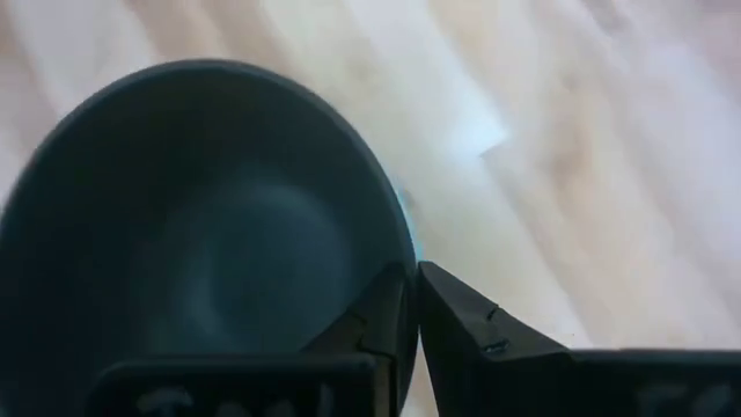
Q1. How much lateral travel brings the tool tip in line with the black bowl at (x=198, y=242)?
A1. left: 8.4 cm

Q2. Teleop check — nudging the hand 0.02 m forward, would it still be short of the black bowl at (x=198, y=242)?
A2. yes

